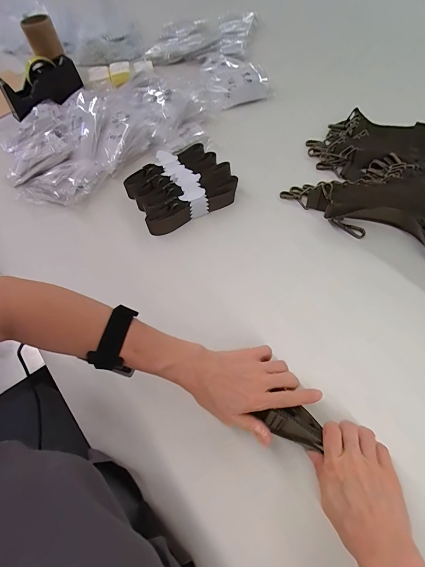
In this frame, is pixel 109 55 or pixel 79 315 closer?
pixel 79 315

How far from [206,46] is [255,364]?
1107mm

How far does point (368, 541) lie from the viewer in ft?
0.890

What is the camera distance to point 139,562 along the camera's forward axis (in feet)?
0.656

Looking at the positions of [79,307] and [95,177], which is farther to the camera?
[95,177]

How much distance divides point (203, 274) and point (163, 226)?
0.121 meters

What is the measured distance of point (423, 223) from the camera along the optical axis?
53.8cm

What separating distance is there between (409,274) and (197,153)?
0.484 m

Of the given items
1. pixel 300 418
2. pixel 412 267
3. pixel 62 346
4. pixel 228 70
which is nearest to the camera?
pixel 62 346

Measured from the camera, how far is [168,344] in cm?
34.5

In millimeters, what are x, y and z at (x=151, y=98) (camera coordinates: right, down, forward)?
(-153, -461, 793)

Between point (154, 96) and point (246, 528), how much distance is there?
2.857 ft

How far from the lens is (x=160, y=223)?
59.0 centimetres

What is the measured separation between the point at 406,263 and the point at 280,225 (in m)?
0.226

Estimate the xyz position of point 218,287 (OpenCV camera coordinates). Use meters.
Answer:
(0.011, 0.008, 0.624)

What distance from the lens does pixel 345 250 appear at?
577 millimetres

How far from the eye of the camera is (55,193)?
0.647m

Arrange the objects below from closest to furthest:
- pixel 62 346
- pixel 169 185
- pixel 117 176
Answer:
pixel 62 346
pixel 169 185
pixel 117 176

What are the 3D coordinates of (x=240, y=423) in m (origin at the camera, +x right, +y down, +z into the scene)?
(0.031, 0.157, 0.354)

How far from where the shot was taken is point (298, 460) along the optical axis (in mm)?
369

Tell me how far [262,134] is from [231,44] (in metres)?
0.549

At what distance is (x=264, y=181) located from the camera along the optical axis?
672 mm

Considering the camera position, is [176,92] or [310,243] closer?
[310,243]
